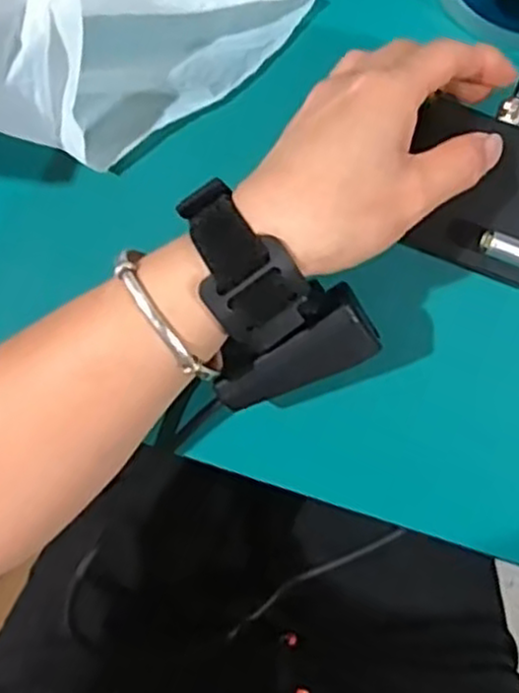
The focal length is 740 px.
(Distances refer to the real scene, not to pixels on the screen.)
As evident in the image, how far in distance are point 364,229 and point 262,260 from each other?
0.134ft

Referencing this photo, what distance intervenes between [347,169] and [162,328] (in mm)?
91

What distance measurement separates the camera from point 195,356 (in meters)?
0.288

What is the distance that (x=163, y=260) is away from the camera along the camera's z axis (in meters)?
0.278

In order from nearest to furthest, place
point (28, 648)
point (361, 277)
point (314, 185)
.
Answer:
1. point (314, 185)
2. point (361, 277)
3. point (28, 648)

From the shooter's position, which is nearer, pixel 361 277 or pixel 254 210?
pixel 254 210

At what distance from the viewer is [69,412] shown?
0.283 m

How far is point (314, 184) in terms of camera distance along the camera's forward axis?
26.4 centimetres

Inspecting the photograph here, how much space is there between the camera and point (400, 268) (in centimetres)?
35.0

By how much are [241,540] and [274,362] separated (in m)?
0.261

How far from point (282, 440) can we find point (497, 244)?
13.1cm

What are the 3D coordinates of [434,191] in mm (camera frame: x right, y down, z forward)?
(68, -60, 280)

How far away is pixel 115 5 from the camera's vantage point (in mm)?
318

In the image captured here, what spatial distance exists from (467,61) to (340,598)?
1.072 feet

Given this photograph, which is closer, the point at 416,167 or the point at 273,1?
the point at 416,167

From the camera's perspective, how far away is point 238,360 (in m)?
0.311

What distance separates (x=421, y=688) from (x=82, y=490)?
267 mm

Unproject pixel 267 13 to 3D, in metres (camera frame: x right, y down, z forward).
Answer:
(0.004, -0.171, 0.361)

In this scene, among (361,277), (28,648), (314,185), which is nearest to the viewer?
(314,185)

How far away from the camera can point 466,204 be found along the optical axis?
330 mm

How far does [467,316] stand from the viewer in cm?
35.7

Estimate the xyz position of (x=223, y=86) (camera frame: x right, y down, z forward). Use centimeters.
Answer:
(-1.8, -13.1, 35.8)

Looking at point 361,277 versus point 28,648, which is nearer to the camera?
point 361,277
